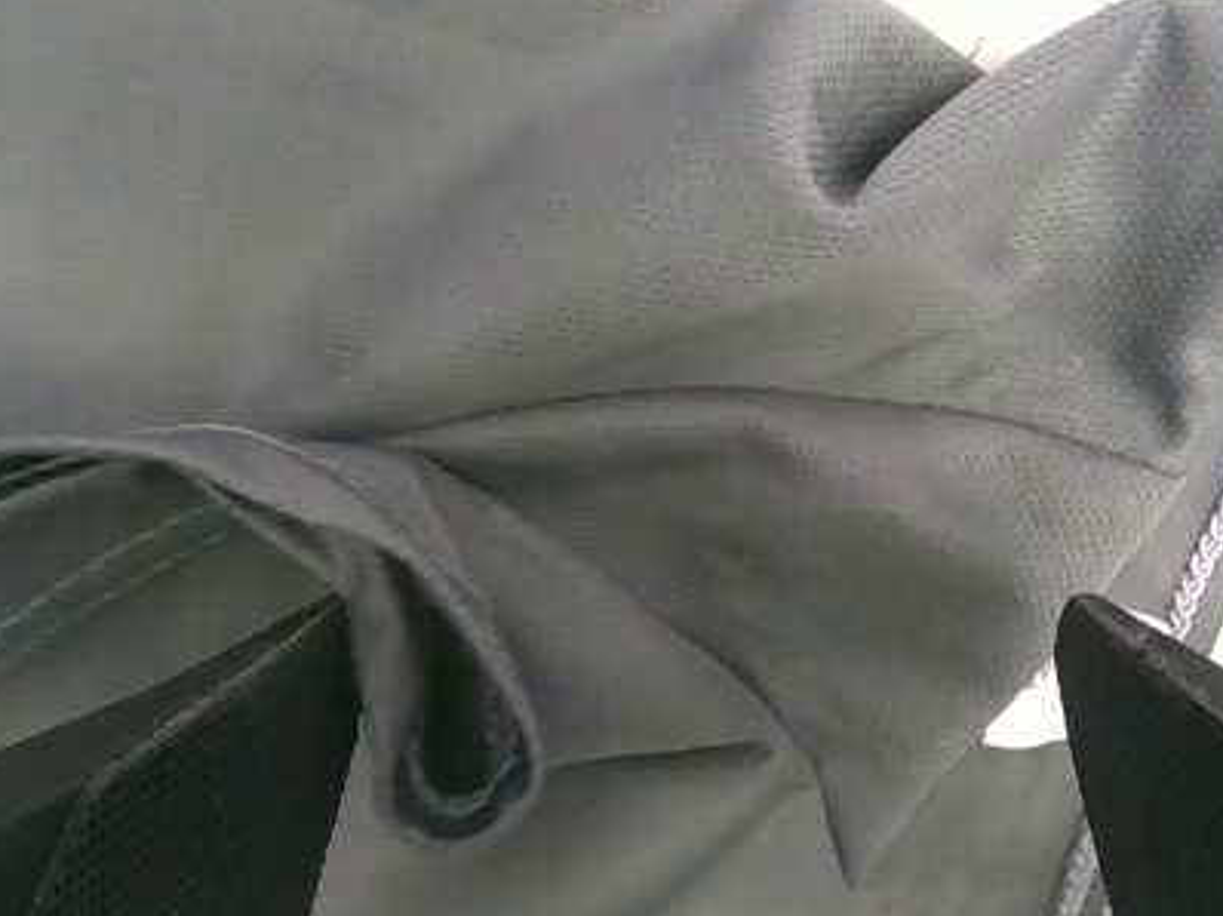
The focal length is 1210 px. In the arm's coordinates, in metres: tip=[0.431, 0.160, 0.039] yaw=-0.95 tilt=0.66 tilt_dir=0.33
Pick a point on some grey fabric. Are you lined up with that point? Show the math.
Grey fabric: at (462, 232)
Going straight down, the gripper lands at: (675, 563)
Gap right in the picture: about -0.028 m
Gap up in the picture: about 0.047 m
Picture right, in the arm's axes = (cos(yaw), sin(yaw)) = (cos(-0.95), sin(-0.95)) = (0.582, -0.813)
Picture up, in the arm's axes = (-sin(yaw), cos(yaw)) = (0.813, 0.582)
Move = gap right * picture right + gap up * picture up = -0.028 * (0.582, -0.813) + 0.047 * (0.813, 0.582) = (0.022, 0.050) m
New position = tip + move = (0.431, 0.160) + (0.022, 0.050) = (0.453, 0.210) m
Length of the move = sqrt(0.022^2 + 0.050^2) = 0.055 m
Lined up (within 0.02 m)? 0.055 >= 0.02, so no
